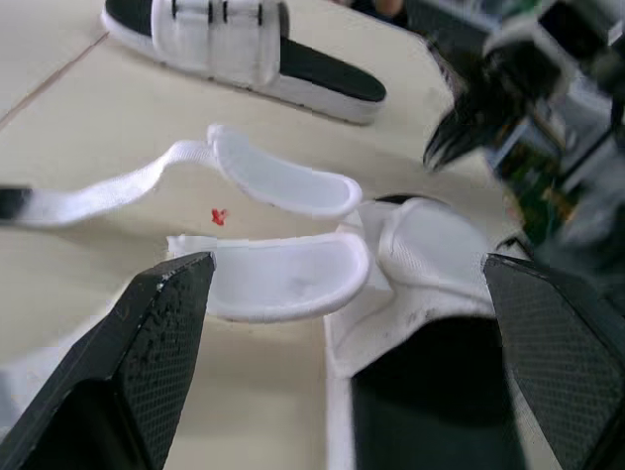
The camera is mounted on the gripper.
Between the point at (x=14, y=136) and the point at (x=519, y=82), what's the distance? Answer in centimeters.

roughly 31.8 centimeters

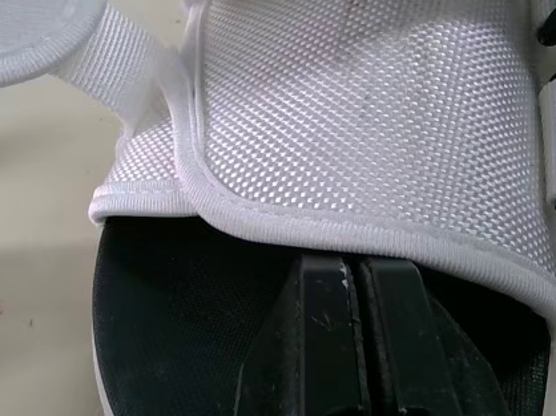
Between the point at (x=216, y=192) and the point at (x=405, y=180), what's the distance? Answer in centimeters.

roughly 3.3 centimeters

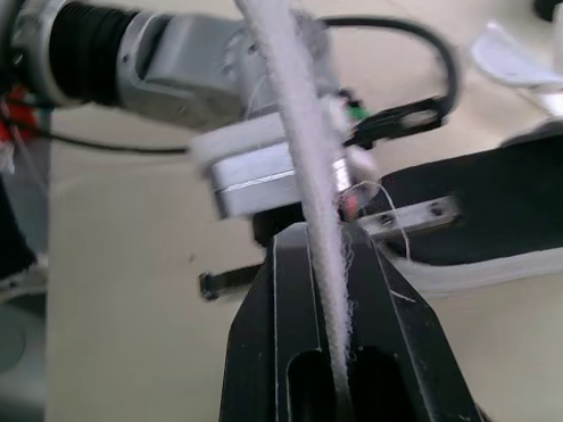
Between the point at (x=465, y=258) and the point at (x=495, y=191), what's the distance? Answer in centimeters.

roughly 5.7 centimeters

